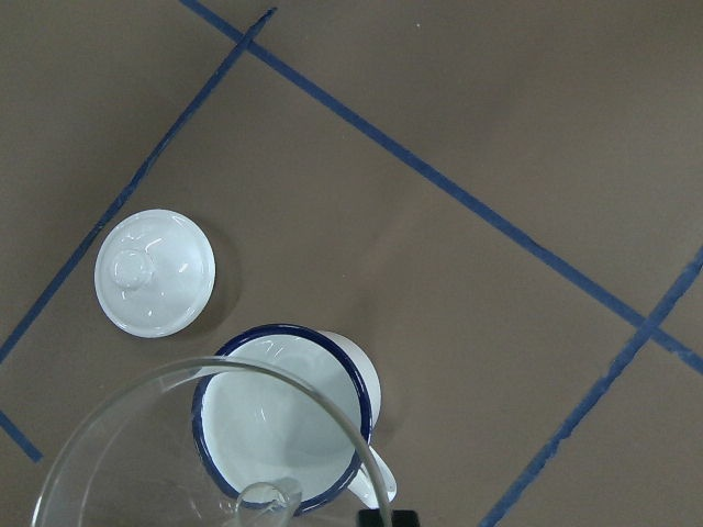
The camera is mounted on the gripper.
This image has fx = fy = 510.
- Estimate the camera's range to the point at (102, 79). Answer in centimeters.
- 46.9 centimeters
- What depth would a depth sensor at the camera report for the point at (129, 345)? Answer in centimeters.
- 43.5 centimeters
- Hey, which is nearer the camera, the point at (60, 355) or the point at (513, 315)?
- the point at (513, 315)
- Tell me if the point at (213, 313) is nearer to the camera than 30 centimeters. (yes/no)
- no
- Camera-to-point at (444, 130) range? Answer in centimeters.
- 40.6 centimeters
